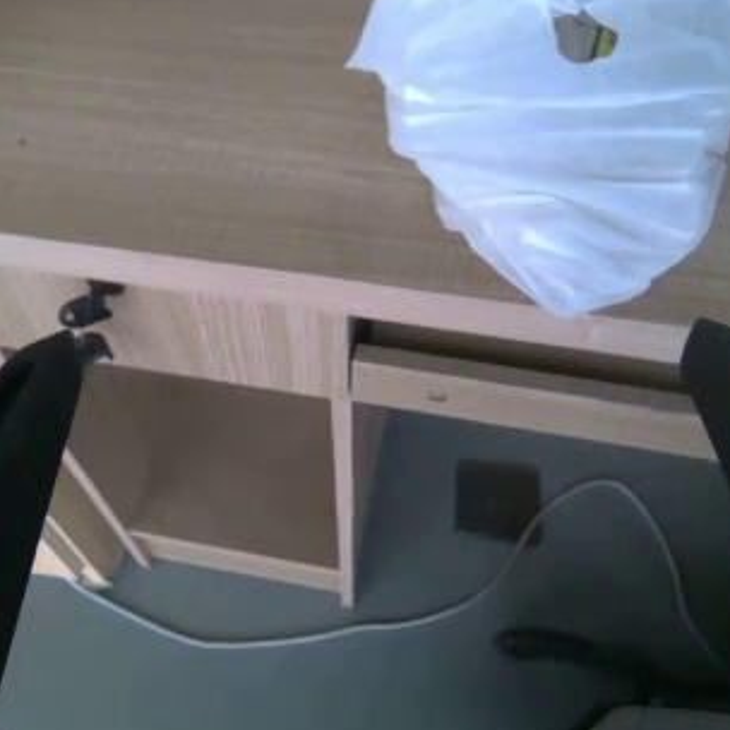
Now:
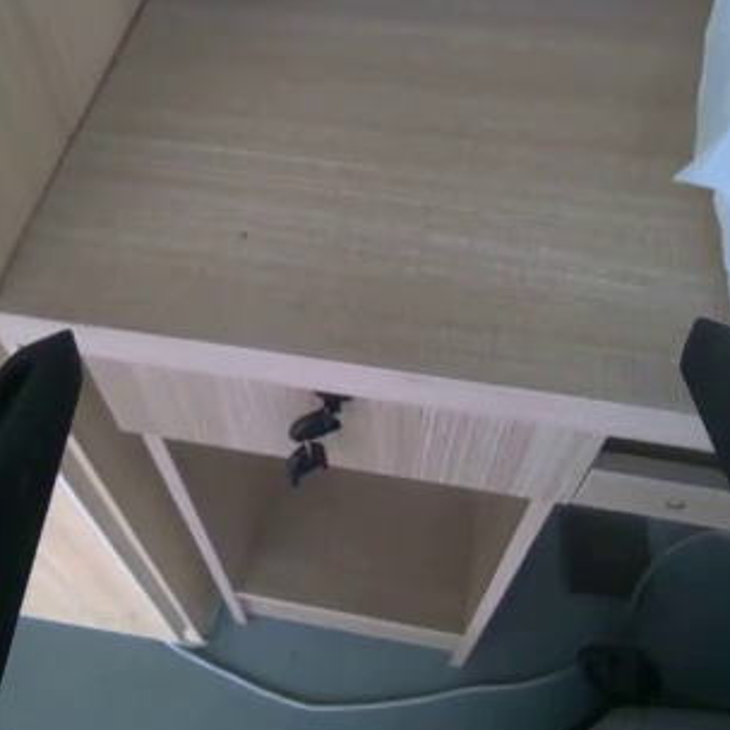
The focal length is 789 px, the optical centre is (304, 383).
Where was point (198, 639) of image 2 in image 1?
[101, 580]
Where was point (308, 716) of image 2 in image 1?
[204, 653]
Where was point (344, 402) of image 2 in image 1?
[116, 291]
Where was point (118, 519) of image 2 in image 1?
out of view
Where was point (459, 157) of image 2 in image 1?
[229, 75]
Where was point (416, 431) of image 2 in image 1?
[189, 322]
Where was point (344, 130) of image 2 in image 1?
[131, 53]
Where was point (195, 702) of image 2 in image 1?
[98, 640]
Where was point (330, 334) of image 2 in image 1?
[82, 222]
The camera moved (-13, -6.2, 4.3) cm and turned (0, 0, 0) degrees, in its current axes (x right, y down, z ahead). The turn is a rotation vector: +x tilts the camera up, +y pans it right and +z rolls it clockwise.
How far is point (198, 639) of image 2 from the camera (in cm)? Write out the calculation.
Same point in image 1: (101, 580)
Lens distortion: small
Without the rotation = (101, 580) rotated by (0, 0, 0) degrees = (101, 580)
Shift in x = 101 - 198 = -97 px
Pixels from centre = 101 - 304 = -203 px
Depth = (focal length * move right - pixels from centre * move ahead) / shift = (789 * (-13) - (-203) * 4.3) / (-97) = (-10257 - (-872.9)) / (-97) = -9384.1 / (-97) = 96.7 cm
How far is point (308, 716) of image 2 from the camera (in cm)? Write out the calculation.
Same point in image 1: (204, 653)
Lens distortion: small
Without the rotation = (204, 653) rotated by (0, 0, 0) degrees = (204, 653)
Shift in x = 204 - 308 = -104 px
Pixels from centre = 204 - 304 = -100 px
Depth = (focal length * move right - pixels from centre * move ahead) / shift = (789 * (-13) - (-100) * 4.3) / (-104) = (-10257 - (-430)) / (-104) = -9827 / (-104) = 94.5 cm
